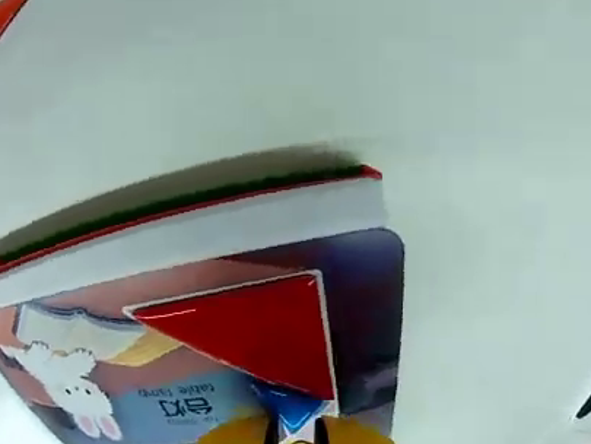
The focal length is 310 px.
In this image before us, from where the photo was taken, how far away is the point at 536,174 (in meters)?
0.10

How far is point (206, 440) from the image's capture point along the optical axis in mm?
74

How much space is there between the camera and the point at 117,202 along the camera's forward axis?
9.6cm

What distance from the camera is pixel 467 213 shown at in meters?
0.11

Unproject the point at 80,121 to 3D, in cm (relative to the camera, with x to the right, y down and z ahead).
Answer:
(-7.4, -3.9, 8.5)

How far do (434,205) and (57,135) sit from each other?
0.459 feet

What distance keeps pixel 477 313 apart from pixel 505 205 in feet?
0.17

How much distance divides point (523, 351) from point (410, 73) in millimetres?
165

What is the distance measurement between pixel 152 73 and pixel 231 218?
0.184ft

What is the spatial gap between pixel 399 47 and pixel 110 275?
0.379 ft

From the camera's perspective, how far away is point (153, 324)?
0.09m

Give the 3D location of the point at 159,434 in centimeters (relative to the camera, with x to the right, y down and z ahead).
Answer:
(-6.5, 9.7, 10.9)

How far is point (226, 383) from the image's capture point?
101 millimetres

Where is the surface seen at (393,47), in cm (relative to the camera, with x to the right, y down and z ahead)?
(3.1, -5.8, 8.6)

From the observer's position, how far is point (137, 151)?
9.1 centimetres

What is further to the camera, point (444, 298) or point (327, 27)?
point (444, 298)

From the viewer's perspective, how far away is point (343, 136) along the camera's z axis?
3.74 inches

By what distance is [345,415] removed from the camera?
115 millimetres

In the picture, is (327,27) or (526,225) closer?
(327,27)

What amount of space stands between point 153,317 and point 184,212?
38 millimetres
